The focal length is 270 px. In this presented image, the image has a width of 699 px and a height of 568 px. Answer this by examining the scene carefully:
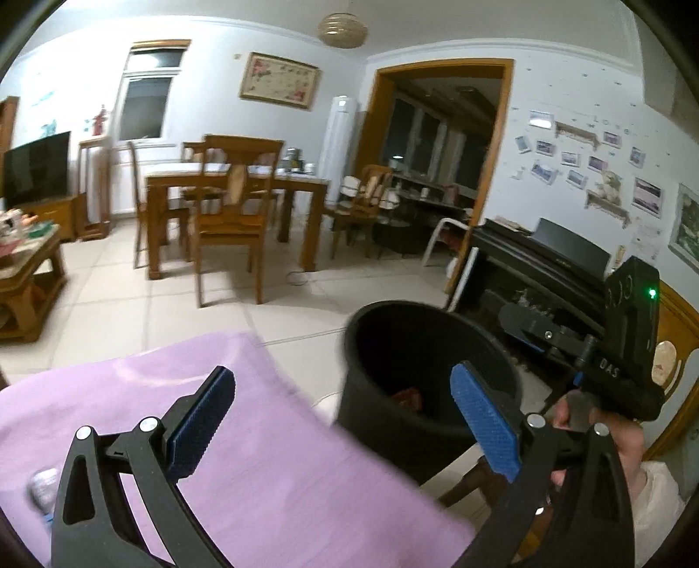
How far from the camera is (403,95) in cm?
328.3

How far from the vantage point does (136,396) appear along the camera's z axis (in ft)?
0.527

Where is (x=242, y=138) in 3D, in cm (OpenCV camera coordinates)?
(-49.2, -74.7, 109.1)

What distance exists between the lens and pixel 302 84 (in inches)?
106.92

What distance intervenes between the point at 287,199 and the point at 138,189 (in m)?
1.458

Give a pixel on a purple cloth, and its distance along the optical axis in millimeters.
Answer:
(245, 437), 181 millimeters

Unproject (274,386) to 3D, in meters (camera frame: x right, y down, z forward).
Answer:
(-0.068, 0.091, 0.246)

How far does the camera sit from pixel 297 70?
2.566 meters

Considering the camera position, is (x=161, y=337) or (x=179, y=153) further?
(x=179, y=153)

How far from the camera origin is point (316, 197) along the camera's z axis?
1946 mm

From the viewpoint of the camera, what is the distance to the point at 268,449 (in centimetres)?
17.9

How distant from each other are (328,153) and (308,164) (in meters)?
1.282

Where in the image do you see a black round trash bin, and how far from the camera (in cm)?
(419,375), 48.9 cm

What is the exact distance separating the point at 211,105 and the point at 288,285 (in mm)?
2500

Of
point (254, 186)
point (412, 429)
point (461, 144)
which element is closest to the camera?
point (412, 429)

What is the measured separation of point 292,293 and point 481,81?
3.289 m

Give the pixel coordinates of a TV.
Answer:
(37, 168)

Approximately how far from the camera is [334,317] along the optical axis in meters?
1.716

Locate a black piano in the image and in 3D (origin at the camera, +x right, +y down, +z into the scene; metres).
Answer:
[537, 270], at (1.069, -0.124, 1.218)

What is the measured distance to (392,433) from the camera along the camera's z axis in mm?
258
